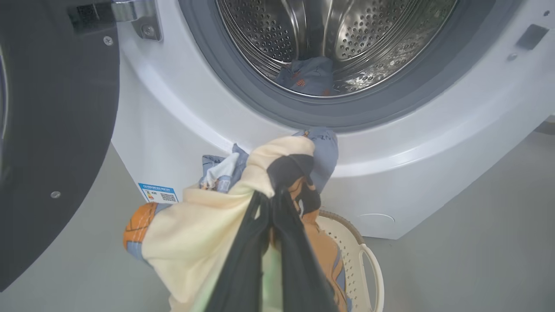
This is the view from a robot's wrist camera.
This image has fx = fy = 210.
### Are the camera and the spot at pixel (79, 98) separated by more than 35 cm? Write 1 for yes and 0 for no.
0

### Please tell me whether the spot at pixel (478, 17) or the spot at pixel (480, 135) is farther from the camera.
The spot at pixel (480, 135), I'd say.

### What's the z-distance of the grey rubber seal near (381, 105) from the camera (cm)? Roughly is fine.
Roughly 27 cm from the viewpoint.

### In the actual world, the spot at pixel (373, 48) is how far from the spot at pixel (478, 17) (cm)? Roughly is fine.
About 37 cm.

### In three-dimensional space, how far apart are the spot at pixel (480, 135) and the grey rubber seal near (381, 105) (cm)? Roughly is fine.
Somewhere around 14 cm.

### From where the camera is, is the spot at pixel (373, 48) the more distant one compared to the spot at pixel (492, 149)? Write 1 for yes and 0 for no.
1

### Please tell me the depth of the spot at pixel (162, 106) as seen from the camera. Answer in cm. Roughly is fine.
The depth is 26 cm.

